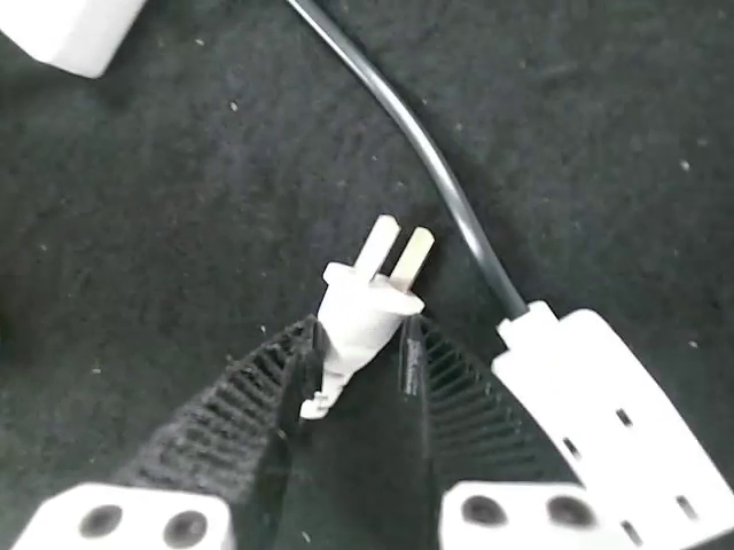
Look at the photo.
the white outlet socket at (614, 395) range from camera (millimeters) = 112
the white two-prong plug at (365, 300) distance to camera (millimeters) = 115
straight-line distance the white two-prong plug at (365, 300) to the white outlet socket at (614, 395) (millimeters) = 57
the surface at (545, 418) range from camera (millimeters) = 116
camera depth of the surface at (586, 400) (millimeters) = 113
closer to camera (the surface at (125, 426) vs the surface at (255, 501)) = surface at (255, 501)
